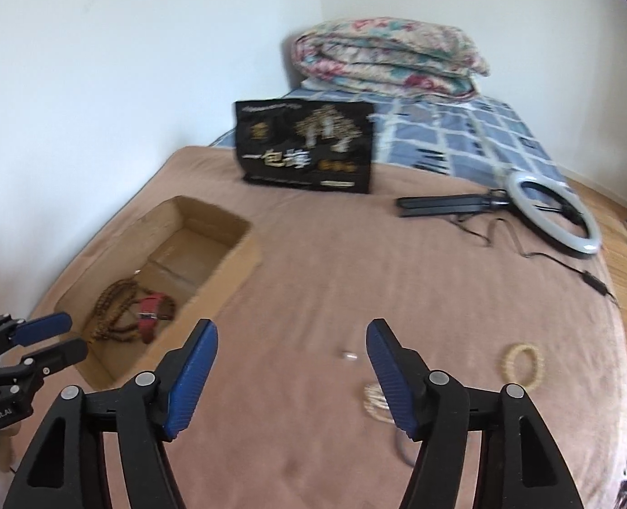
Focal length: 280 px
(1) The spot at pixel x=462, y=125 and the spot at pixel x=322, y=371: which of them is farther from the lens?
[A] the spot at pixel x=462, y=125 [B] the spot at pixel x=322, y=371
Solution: A
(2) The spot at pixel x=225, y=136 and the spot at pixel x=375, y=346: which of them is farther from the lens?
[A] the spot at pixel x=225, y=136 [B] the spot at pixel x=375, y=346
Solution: A
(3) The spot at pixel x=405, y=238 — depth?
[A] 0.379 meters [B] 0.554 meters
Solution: A
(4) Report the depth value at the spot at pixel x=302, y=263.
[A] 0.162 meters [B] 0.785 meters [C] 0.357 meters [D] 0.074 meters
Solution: C
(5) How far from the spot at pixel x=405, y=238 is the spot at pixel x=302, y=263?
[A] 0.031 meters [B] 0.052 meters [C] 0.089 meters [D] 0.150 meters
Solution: D
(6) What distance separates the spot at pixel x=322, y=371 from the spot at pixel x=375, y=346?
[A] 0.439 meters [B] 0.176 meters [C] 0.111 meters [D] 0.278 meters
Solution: B
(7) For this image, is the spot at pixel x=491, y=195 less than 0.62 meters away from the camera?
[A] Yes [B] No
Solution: A
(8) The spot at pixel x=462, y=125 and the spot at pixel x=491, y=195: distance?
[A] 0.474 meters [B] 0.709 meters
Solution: A
